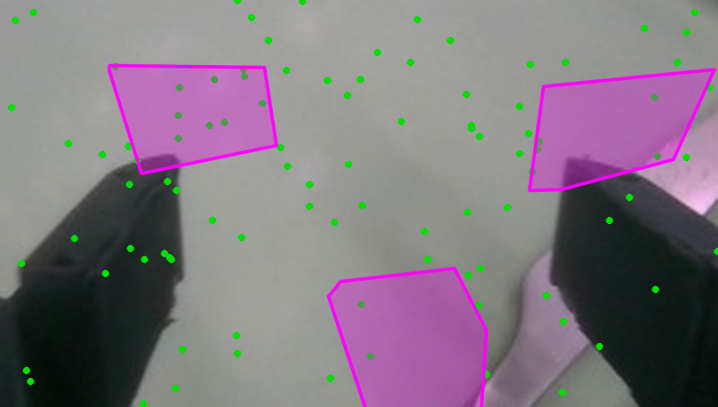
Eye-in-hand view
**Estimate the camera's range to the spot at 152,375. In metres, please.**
0.168

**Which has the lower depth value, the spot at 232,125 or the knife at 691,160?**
knife at 691,160

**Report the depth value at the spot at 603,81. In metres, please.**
0.172

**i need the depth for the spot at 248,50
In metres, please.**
0.195

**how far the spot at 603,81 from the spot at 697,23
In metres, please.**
0.031

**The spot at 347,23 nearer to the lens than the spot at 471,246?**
nope

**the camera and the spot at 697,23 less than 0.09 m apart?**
nope

